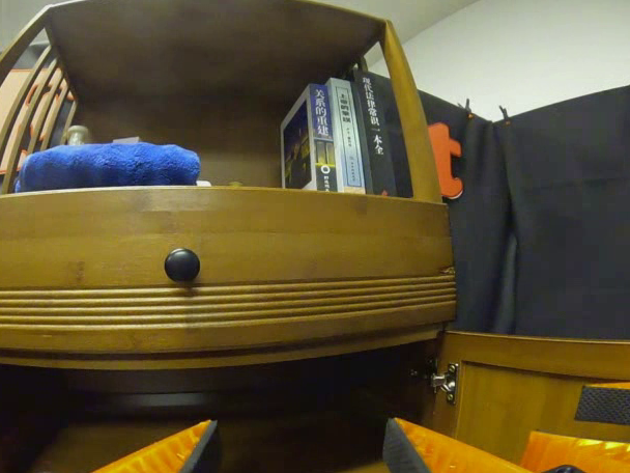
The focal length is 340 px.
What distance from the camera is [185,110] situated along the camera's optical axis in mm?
624

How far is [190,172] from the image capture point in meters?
0.266

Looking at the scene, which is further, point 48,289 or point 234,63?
point 234,63

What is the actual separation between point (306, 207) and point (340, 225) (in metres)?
0.033

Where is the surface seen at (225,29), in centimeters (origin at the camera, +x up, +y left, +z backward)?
(39.8, 14.0, -43.8)

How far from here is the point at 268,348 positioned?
233mm

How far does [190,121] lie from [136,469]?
68.9 centimetres

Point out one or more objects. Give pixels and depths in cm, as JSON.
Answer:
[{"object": "black knob", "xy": [180, 265], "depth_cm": 20.9}, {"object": "wooden shoe cabinet", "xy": [188, 311], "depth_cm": 21.3}, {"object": "folded blue towel", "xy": [109, 165], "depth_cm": 23.4}]

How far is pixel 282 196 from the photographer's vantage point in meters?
0.256

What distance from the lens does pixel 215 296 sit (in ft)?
0.728

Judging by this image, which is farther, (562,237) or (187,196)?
(562,237)

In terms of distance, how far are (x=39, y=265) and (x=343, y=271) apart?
0.236m

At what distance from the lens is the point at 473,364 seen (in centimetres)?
26.5

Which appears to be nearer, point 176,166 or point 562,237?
point 176,166

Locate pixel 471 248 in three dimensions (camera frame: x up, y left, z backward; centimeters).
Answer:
(-2.6, -41.1, -80.1)

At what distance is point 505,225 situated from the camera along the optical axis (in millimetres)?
837

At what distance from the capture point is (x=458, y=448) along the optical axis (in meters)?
0.089

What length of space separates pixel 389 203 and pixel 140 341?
0.793 ft
